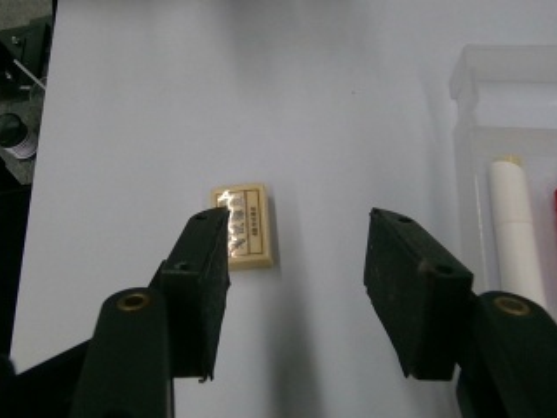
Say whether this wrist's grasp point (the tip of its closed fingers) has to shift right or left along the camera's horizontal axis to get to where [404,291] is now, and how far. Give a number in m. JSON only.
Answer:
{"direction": "right", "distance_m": 0.023}

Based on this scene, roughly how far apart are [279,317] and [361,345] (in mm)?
32

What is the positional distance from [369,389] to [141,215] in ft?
0.38

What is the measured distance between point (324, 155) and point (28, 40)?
4.729 ft

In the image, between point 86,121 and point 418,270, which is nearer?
point 418,270

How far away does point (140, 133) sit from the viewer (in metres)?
0.18

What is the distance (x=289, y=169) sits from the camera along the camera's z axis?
0.17 meters

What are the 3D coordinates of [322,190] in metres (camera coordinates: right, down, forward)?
(0.019, -0.008, 0.166)

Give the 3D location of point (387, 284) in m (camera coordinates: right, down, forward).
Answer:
(0.025, 0.017, 0.088)

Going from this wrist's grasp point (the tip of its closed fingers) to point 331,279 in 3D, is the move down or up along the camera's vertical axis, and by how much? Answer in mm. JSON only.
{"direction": "down", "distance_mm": 21}

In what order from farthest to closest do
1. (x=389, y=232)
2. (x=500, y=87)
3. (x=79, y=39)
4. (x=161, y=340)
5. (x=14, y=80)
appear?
(x=14, y=80)
(x=79, y=39)
(x=500, y=87)
(x=389, y=232)
(x=161, y=340)

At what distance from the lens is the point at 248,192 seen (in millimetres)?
153

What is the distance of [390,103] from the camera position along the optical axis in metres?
0.18

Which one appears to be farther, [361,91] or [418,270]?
[361,91]

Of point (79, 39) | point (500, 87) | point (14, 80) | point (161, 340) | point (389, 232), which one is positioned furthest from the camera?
point (14, 80)

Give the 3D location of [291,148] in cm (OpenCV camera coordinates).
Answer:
(0.6, -2.8, 17.5)

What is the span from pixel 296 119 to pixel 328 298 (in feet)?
0.28

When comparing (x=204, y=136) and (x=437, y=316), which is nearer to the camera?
(x=437, y=316)

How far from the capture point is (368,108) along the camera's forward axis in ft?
0.59

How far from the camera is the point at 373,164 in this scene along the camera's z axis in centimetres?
16.9

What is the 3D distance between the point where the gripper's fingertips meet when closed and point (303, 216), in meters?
0.05

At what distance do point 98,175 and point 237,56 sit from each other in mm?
94

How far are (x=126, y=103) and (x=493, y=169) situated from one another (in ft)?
0.57

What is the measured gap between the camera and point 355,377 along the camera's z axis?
0.447ft

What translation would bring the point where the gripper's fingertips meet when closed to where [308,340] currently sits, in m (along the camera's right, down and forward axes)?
(0.008, 0.043, 0.029)

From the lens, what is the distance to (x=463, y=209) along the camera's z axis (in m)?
0.15

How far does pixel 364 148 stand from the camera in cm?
17.2
